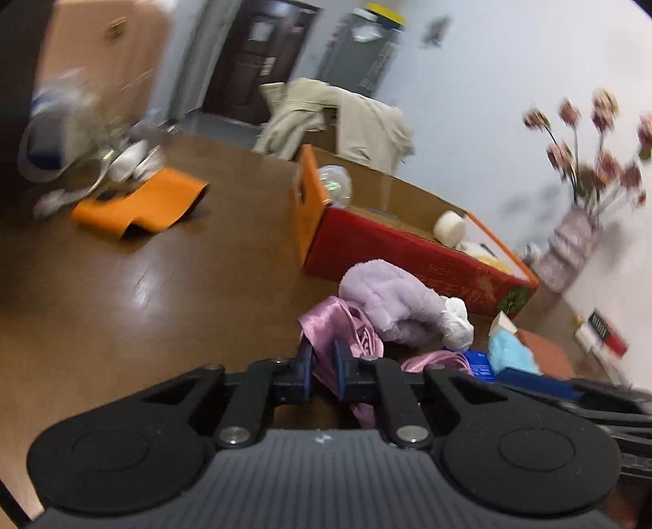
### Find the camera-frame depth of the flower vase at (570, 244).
~592 millimetres

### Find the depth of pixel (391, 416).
~64 millimetres

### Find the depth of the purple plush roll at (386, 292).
~186 millimetres

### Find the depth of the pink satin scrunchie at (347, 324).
~152 millimetres

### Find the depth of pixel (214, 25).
~2736 millimetres

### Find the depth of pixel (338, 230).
~249 millimetres

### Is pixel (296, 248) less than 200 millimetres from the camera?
no

